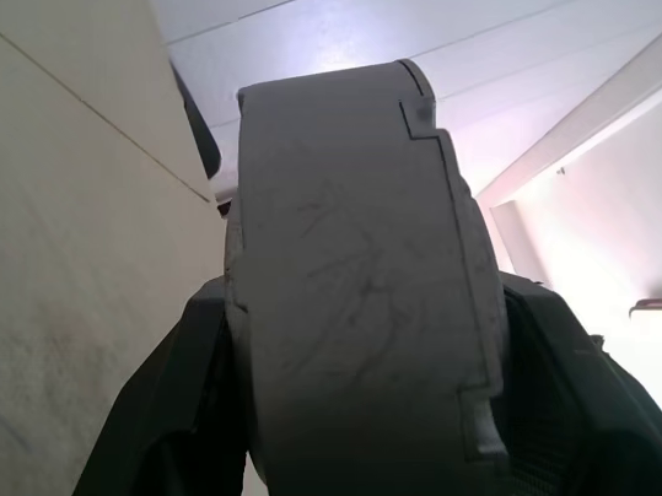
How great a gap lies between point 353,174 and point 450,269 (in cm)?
2.1

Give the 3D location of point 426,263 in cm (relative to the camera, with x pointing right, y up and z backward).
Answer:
(1.3, -0.2, -6.7)

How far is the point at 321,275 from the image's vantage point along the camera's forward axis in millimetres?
67

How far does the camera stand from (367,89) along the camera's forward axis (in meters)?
0.09

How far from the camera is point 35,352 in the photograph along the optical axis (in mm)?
177

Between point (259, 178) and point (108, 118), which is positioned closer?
point (259, 178)

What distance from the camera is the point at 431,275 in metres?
0.07

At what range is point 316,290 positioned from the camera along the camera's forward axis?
0.218 ft

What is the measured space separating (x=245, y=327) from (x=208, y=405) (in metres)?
0.01

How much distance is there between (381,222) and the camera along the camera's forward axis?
71 mm

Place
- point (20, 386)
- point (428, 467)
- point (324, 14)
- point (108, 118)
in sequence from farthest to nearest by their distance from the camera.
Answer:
point (324, 14) → point (108, 118) → point (20, 386) → point (428, 467)

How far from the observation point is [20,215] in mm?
199

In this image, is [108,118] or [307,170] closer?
[307,170]

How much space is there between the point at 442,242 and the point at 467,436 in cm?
2.6

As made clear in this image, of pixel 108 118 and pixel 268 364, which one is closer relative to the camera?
pixel 268 364

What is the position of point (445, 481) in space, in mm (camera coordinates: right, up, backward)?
(14, -29, -61)

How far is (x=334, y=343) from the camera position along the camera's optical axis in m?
0.06

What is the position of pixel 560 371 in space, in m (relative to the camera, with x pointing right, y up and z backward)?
(0.029, -0.016, -0.062)

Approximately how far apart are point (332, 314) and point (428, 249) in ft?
0.05

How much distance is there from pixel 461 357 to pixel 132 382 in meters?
0.04

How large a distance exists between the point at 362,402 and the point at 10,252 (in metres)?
0.18

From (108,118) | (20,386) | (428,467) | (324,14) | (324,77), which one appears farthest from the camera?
(324,14)

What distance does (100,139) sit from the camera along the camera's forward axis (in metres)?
0.32
